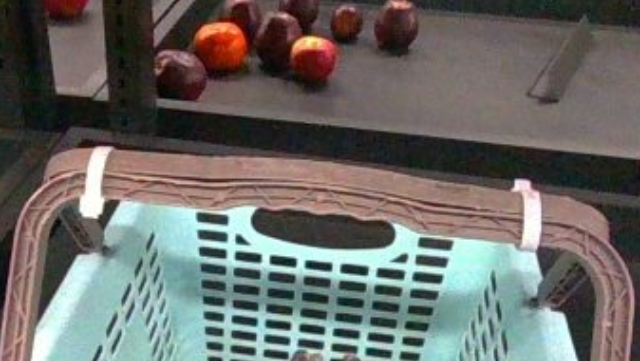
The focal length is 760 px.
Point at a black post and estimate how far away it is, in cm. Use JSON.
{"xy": [128, 44], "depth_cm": 83.1}
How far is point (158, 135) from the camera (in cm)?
98.0
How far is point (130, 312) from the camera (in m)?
0.50
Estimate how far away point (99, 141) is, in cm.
86.8
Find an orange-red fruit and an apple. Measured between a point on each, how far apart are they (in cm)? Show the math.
Orange-red fruit: pixel (221, 44), depth: about 126.8 cm
Apple: pixel (280, 31), depth: about 130.4 cm
Gap across the image: about 10.4 cm
Depth gap = 130.4 - 126.8 = 3.6 cm
Straight-line distance = sqrt(gap across the image^2 + depth gap^2) = sqrt(10.4^2 + 3.6^2) = 11.0 cm
